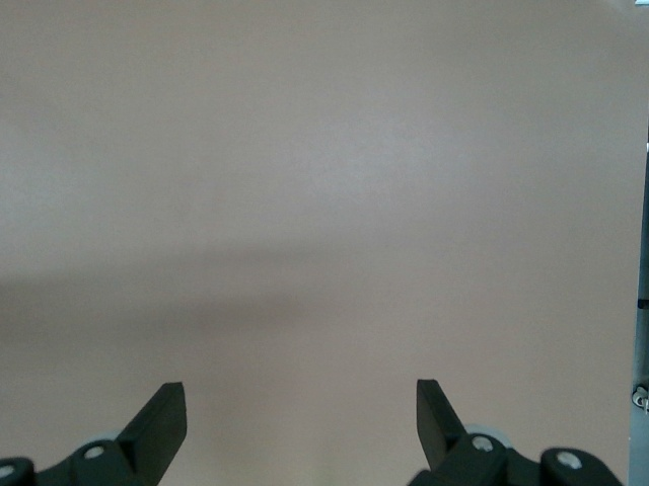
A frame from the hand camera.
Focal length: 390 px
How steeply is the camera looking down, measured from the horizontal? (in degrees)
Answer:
about 84°
